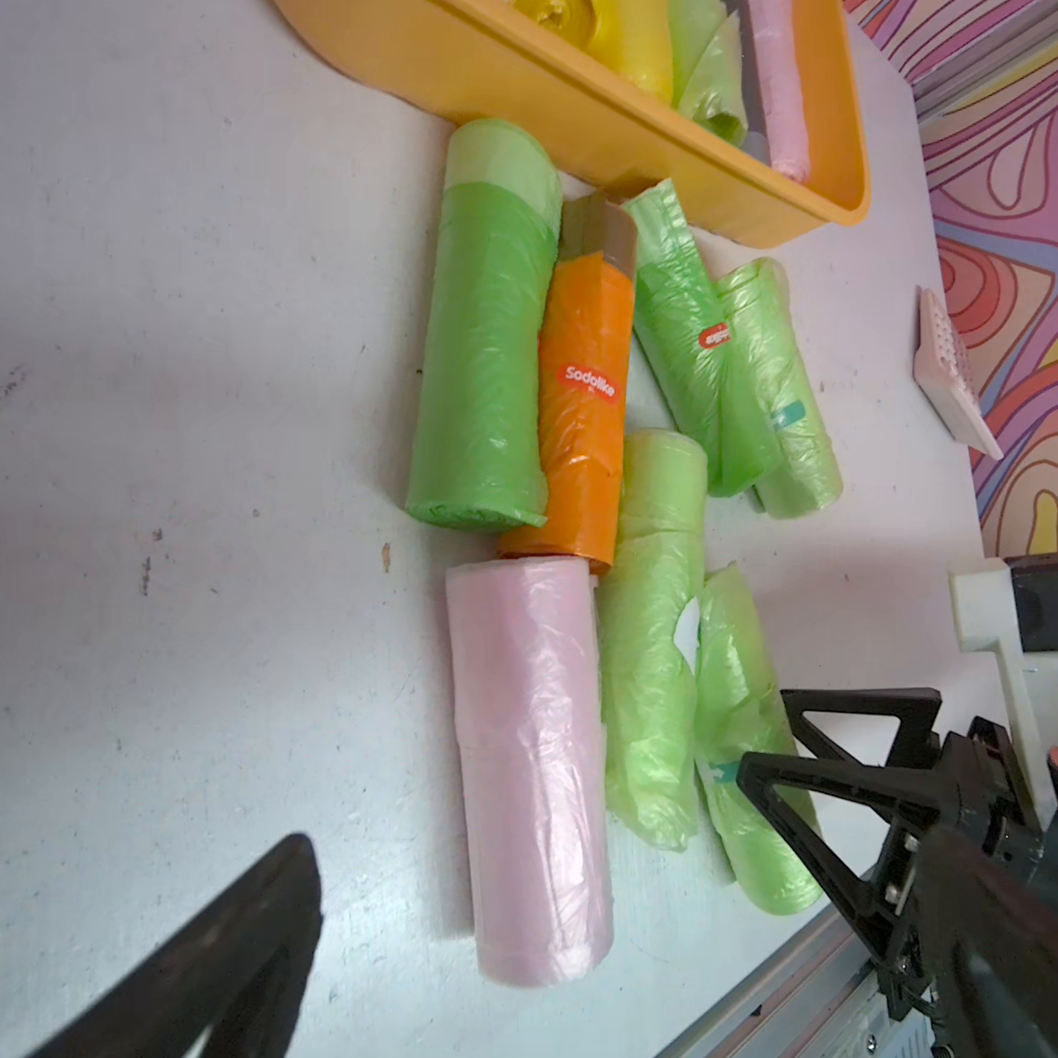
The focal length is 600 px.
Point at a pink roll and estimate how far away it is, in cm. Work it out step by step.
Pixel: (521, 622)
Edges: (462, 778), (604, 765)
Span in pixels = √((604 - 462)² + (778 - 765)²) = 143 px
Actual span ≈ 4.9 cm
Depth = focal length · actual span / span in pixels = 600 · 4.9 / 143 = 20.6 cm
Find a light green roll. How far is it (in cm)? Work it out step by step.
Pixel: (743, 720)
Edges: (712, 574), (774, 913)
Span in pixels = √((774 - 712)² + (913 - 574)²) = 345 px
Actual span ≈ 16.3 cm
Depth = focal length · actual span / span in pixels = 600 · 16.3 / 345 = 28.3 cm
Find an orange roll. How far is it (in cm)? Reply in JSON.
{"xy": [587, 319], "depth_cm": 24.2}
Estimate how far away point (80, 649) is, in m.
0.158
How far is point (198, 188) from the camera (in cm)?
19.0
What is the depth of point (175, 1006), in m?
0.069
